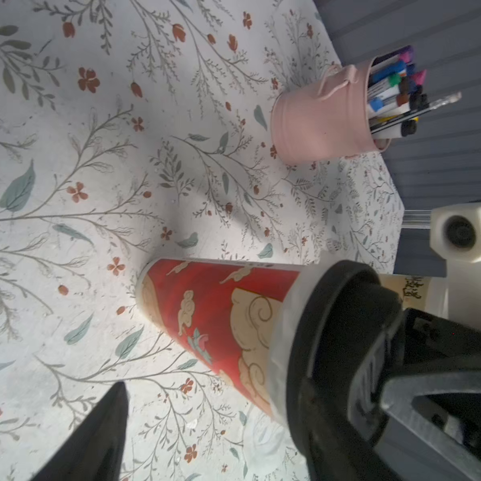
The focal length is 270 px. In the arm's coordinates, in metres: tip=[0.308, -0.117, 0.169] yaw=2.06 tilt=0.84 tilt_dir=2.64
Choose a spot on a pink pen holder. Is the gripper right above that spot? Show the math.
Pink pen holder: pixel (319, 120)
Where the gripper would land: (74, 304)
Error right in the image ≈ 0.240 m
Error up in the image ≈ 0.168 m
Image right, in the arm's axes = (cos(yaw), sin(yaw)) = (cos(2.06), sin(2.06)) = (-0.470, 0.883)
Image up, in the arm's axes = (-sin(yaw), cos(yaw)) = (-0.883, -0.470)
Move = error right · image right + error up · image up = 0.240 · (-0.470, 0.883) + 0.168 · (-0.883, -0.470) = (-0.261, 0.133) m
Goal = tip + move = (0.308, -0.117) + (-0.261, 0.133) = (0.047, 0.016) m
Distance to move = √((-0.261)² + 0.133²) = 0.293 m
Lined up (within 0.02 m)? 0.293 ≥ 0.02, so no
